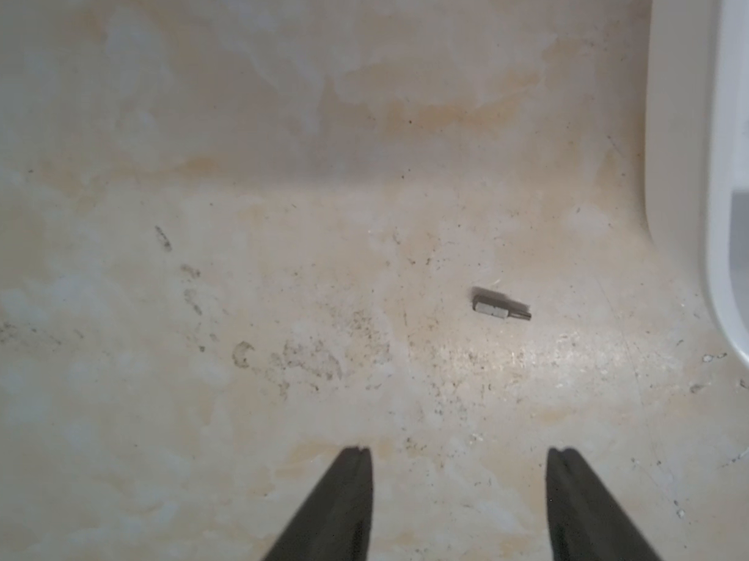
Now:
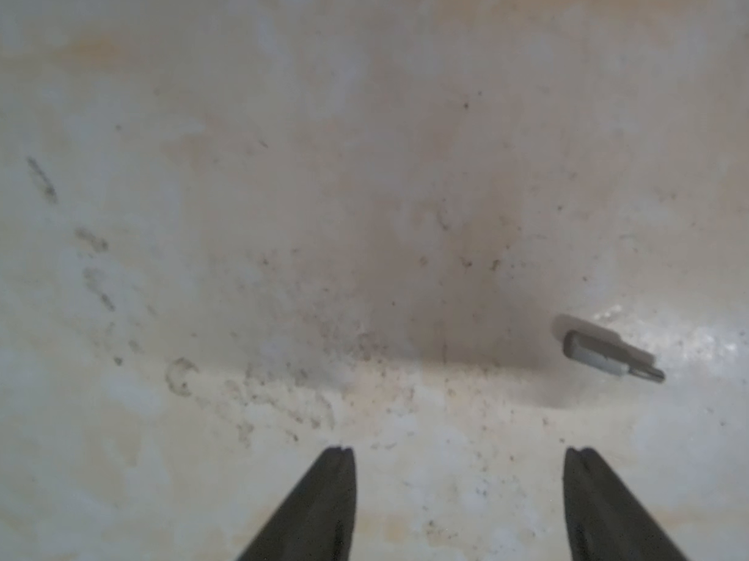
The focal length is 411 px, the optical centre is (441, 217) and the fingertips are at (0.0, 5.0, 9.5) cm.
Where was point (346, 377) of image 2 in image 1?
[347, 341]
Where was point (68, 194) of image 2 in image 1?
[177, 245]
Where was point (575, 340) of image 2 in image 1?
[479, 300]
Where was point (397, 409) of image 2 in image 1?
[380, 360]
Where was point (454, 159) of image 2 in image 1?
[399, 204]
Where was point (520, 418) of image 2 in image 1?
[455, 355]
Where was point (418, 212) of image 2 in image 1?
[382, 235]
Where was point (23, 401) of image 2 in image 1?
[135, 386]
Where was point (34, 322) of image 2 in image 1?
[148, 329]
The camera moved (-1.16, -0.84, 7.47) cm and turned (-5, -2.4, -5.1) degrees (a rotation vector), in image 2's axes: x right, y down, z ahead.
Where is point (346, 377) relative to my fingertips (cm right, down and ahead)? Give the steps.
Match in image 1: (347, 341)
Lens distortion: small
Corrected for the turn = (347, 341) rotated by (5, 2.4, 5.1) degrees = (358, 294)
Shift in y = 294 - 377 = -83 px
Pixels from centre = 294 - 217 = 77 px
Depth = (focal length * move down - pixels from centre * move ahead) / shift = (411 * (-0.84) - 77 * 7.47) / (-83) = (-345.24 - 575.19) / (-83) = -920.43 / (-83) = 11.1 cm
Right of the camera ≈ -2.6 cm
Down from the camera ≈ 4.0 cm
From the fingertips = (right, down, depth) - fingertips = (-2.6, 4.0, 11.1) - (0.0, 5.0, 9.5) = (-2.6, -1.0, 1.6) cm
Would closing now pinch that exact spot? no
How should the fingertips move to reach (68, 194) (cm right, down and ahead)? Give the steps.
Match in image 1: (177, 245)
Lens distortion: small
Corrected for the turn = (177, 245) rotated by (5, 2.4, 5.1) degrees = (201, 187)
Shift in x = 201 - 68 = 133 px
Pixels from centre = 201 - 441 = -240 px
Depth = (focal length * move right - pixels from centre * move ahead) / shift = (411 * (-1.16) - (-240) * 7.47) / 133 = (-476.76 - (-1792.8)) / 133 = 1316.04 / 133 = 9.9 cm
Right of the camera = (x - centre x) * depth / focal length = (68 - 441) * 9.9 / 411 = -9.0 cm
Down from the camera = (y - centre y) * depth / focal length = (194 - 217) * 9.9 / 411 = -0.6 cm
From the fingertips = (right, down, depth) - fingertips = (-9.0, -0.6, 9.9) - (0.0, 5.0, 9.5) = (-9.0, -5.6, 0.4) cm
Would closing now pinch that exact spot? no
